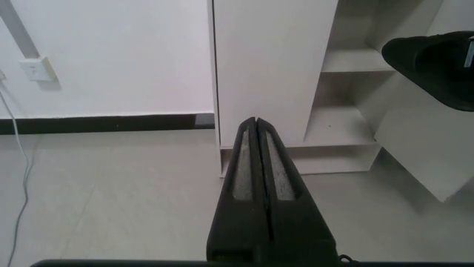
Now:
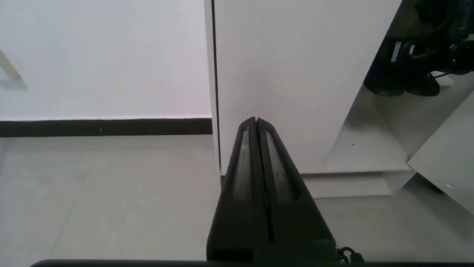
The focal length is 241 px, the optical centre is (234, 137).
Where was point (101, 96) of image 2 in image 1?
[121, 95]
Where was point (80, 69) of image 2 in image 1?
[106, 72]
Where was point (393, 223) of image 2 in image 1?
[368, 192]
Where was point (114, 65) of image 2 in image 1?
[134, 68]
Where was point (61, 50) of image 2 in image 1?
[94, 56]
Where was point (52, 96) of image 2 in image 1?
[81, 95]
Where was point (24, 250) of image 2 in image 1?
[58, 217]
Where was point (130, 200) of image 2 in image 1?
[145, 179]
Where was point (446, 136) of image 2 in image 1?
[395, 109]
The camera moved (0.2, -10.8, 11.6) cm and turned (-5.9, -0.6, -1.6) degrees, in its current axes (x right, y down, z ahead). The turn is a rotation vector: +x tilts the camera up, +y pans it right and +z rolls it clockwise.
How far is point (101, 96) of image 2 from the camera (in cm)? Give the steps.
In image 1: (121, 95)
Lens distortion: small
With the camera's turn undone = (121, 95) rotated by (5.9, 0.6, 1.6) degrees = (123, 66)
Parallax in y = 66 - 96 = -30 px
Pixels from centre = 66 - 137 = -71 px
Depth = (focal length * move down - pixels from centre * move ahead) / parallax = (241 * (-10.8) - (-71) * 11.6) / (-30) = (-2602.8 - (-823.6)) / (-30) = -1779.2 / (-30) = 59.3 cm
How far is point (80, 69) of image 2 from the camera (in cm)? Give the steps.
In image 1: (106, 72)
Lens distortion: small
With the camera's turn undone = (106, 72) rotated by (5.9, 0.6, 1.6) degrees = (107, 41)
Parallax in y = 41 - 69 = -28 px
Pixels from centre = 41 - 137 = -96 px
Depth = (focal length * move down - pixels from centre * move ahead) / parallax = (241 * (-10.8) - (-96) * 11.6) / (-28) = (-2602.8 - (-1113.6)) / (-28) = -1489.2 / (-28) = 53.2 cm
